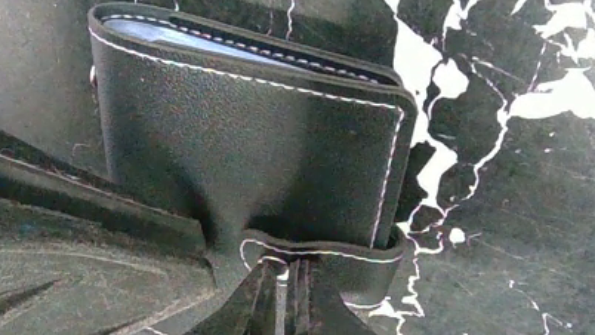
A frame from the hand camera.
From the fingertips, the distance to the card holder near (x=243, y=131) comes to 0.039 m.
